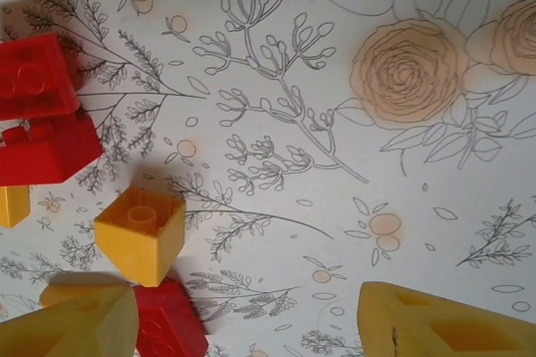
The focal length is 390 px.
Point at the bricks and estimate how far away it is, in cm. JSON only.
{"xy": [140, 233], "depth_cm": 16.7}
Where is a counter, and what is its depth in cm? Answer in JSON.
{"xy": [339, 64], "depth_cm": 14.6}
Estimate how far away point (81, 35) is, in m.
0.170
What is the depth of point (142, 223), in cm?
17.3
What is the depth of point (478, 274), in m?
0.167
